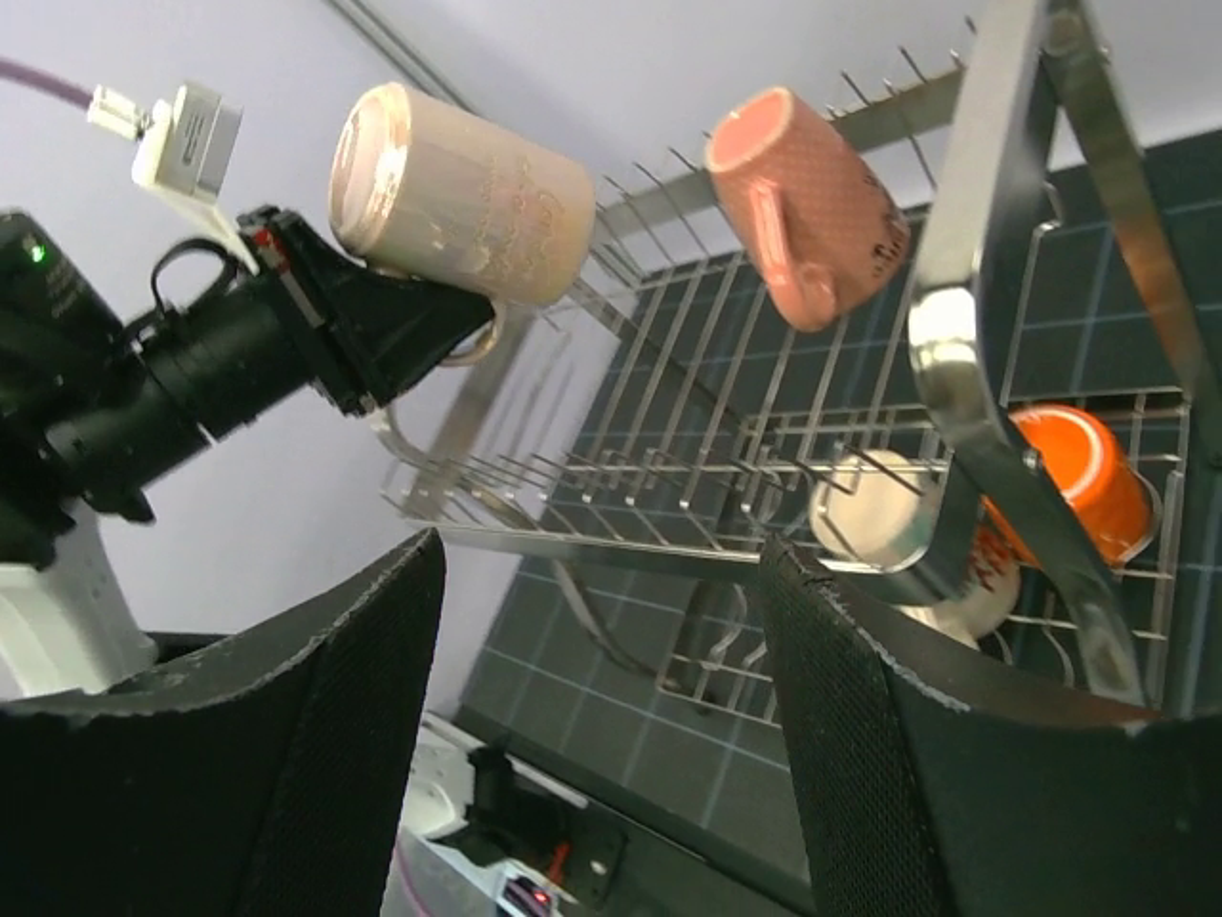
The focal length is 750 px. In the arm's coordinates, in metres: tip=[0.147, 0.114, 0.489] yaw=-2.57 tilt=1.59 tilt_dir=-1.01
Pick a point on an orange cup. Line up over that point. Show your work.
Orange cup: pixel (1079, 469)
Going straight down, the gripper lands at: (1173, 911)
Gap right in the image: about 0.067 m (as if seen from straight overhead; perspective puts the point's pixel left of the landing spot)
Gap up in the image: about 0.206 m
Image right, in the arm's axes = (cos(yaw), sin(yaw)) = (cos(-2.57), sin(-2.57)) = (-0.841, -0.541)
Image up, in the arm's axes = (-sin(yaw), cos(yaw)) = (0.541, -0.841)
Move = gap right * image right + gap up * image up = 0.067 * (-0.841, -0.541) + 0.206 * (0.541, -0.841) = (0.055, -0.209) m
Goal = tip + move = (0.147, 0.114) + (0.055, -0.209) = (0.202, -0.095) m
Distance to move = sqrt(0.055^2 + (-0.209)^2) = 0.216 m
Already lined up (within 0.02 m)? 0.216 >= 0.02, so no
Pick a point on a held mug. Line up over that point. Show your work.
Held mug: pixel (468, 191)
Going straight down, the gripper lands at: (1173, 911)
Gap right in the image: about -0.092 m
Gap up in the image: about 0.246 m
Image right, in the arm's axes = (cos(yaw), sin(yaw)) = (cos(-2.57), sin(-2.57)) = (-0.841, -0.541)
Image up, in the arm's axes = (-sin(yaw), cos(yaw)) = (0.541, -0.841)
Move = gap right * image right + gap up * image up = -0.092 * (-0.841, -0.541) + 0.246 * (0.541, -0.841) = (0.210, -0.157) m
Goal = tip + move = (0.147, 0.114) + (0.210, -0.157) = (0.357, -0.043) m
Distance to move = sqrt(0.210^2 + (-0.157)^2) = 0.262 m
Already lined up (within 0.02 m)? 0.262 >= 0.02, so no
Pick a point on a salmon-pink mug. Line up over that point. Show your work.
Salmon-pink mug: pixel (812, 201)
Going straight down, the gripper lands at: (1173, 911)
Gap right in the image: about 0.036 m (as if seen from straight overhead; perspective puts the point's pixel left of the landing spot)
Gap up in the image: about 0.203 m
Image right, in the arm's axes = (cos(yaw), sin(yaw)) = (cos(-2.57), sin(-2.57)) = (-0.841, -0.541)
Image up, in the arm's axes = (-sin(yaw), cos(yaw)) = (0.541, -0.841)
Move = gap right * image right + gap up * image up = 0.036 * (-0.841, -0.541) + 0.203 * (0.541, -0.841) = (0.080, -0.190) m
Goal = tip + move = (0.147, 0.114) + (0.080, -0.190) = (0.227, -0.076) m
Distance to move = sqrt(0.080^2 + (-0.190)^2) = 0.206 m
Already lined up (within 0.02 m)? 0.206 >= 0.02, so no
